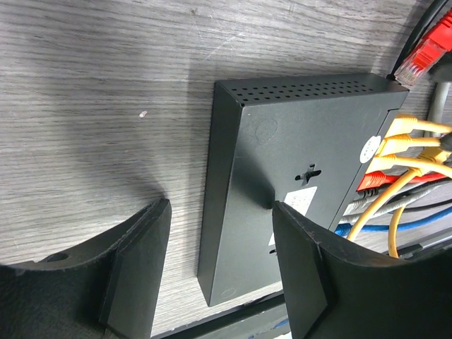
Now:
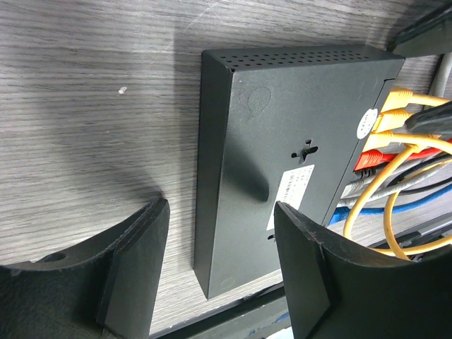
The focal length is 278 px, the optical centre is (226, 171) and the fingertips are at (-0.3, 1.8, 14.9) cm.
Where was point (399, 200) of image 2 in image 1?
[403, 218]
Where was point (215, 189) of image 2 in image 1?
[222, 204]
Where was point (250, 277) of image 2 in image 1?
[251, 288]
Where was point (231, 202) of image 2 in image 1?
[237, 217]
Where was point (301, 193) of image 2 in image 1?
[303, 211]
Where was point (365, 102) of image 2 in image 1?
[368, 130]
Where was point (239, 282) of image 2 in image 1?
[241, 292]
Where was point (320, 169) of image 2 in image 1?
[322, 190]
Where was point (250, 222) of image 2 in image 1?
[254, 236]
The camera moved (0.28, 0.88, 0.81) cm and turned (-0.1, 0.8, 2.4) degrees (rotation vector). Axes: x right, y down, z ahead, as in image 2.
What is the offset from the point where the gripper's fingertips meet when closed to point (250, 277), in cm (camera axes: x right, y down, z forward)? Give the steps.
Match in image 1: (251, 288)
Lens distortion: small
Without the rotation = (251, 288) rotated by (0.1, -0.8, -2.4) degrees = (252, 286)
Shift in y = 286 - 277 = 9 px, too small to triangulate
Estimated depth: about 19.8 cm
Right of the camera = (x - centre x) * depth / focal length = (250 - 226) * 19.8 / 278 = 1.7 cm
Down from the camera = (y - centre y) * depth / focal length = (277 - 171) * 19.8 / 278 = 7.5 cm
Offset = (right, down, depth) - fingertips = (1.7, 7.5, 19.8) - (-0.3, 1.8, 14.9) = (2.0, 5.7, 4.9) cm
Between the fingers? no
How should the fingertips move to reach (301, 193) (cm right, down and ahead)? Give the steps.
Match in image 1: (303, 211)
Lens distortion: small
Without the rotation = (303, 211) rotated by (0.1, -0.8, -2.4) degrees = (300, 207)
Shift in y = 207 - 193 = 14 px
Pixels from centre = 207 - 171 = 36 px
Depth = (focal length * move down - pixels from centre * move ahead) / shift = (278 * 0.88 - 36 * 0.81) / 14 = (244.64 - 29.16) / 14 = 215.48 / 14 = 15.4 cm
Right of the camera = (x - centre x) * depth / focal length = (301 - 226) * 15.4 / 278 = 4.2 cm
Down from the camera = (y - centre y) * depth / focal length = (193 - 171) * 15.4 / 278 = 1.2 cm
Offset = (right, down, depth) - fingertips = (4.2, 1.2, 15.4) - (-0.3, 1.8, 14.9) = (4.5, -0.6, 0.5) cm
Between the fingers? maybe
